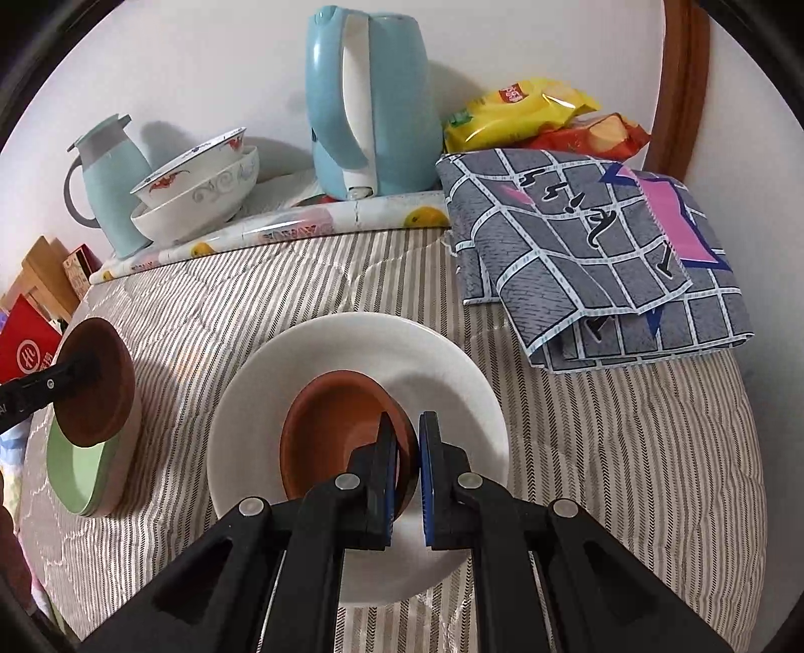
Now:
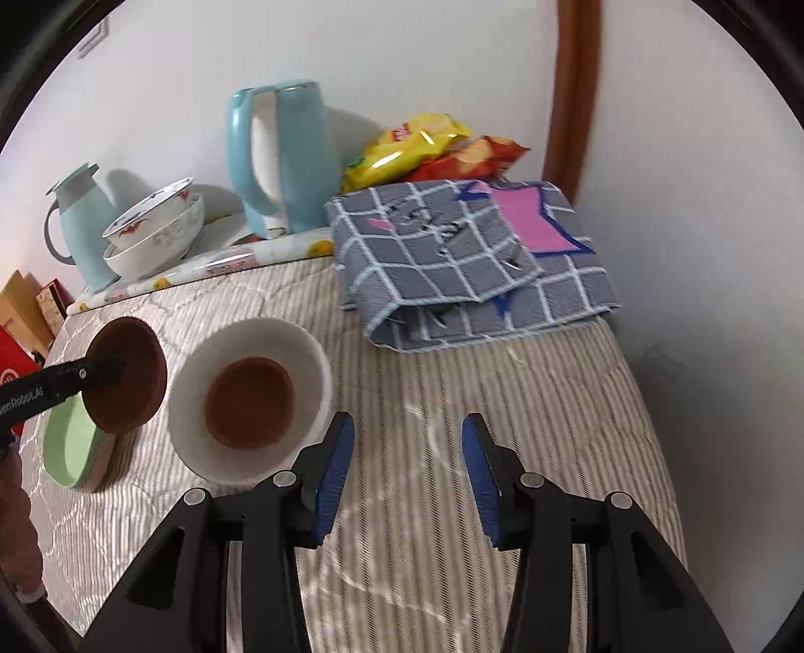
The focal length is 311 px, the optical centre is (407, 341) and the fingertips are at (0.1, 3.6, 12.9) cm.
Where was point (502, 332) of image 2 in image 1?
[652, 354]
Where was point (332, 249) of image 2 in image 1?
[442, 220]
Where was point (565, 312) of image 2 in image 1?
[710, 337]
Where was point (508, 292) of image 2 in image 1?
[661, 305]
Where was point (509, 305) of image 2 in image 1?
[660, 321]
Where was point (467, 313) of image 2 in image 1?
[620, 327]
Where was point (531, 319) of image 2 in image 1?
[679, 340]
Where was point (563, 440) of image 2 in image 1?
[703, 486]
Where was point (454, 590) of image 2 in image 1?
out of view
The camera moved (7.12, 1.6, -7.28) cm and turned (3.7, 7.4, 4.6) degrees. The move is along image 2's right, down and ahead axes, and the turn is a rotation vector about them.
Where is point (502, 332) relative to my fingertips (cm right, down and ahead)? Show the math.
Same point in image 1: (652, 354)
Lens distortion: too large to triangulate
Estimated depth ~ 26.9 cm
Right of the camera ~ 8.5 cm
Down from the camera ~ -0.8 cm
Offset = (right, down, depth) - fingertips = (8.5, -0.8, 26.9) - (0.1, 3.6, 12.9) = (8.4, -4.4, 14.0) cm
Would closing now pinch that exact spot? no
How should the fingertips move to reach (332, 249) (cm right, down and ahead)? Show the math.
Same point in image 1: (442, 220)
Lens distortion: too large to triangulate
Estimated depth ~ 33.5 cm
Right of the camera ~ -8.6 cm
Down from the camera ~ -10.5 cm
Offset = (right, down, depth) - fingertips = (-8.6, -10.5, 33.5) - (0.1, 3.6, 12.9) = (-8.7, -14.1, 20.6) cm
Would closing now pinch that exact spot? no
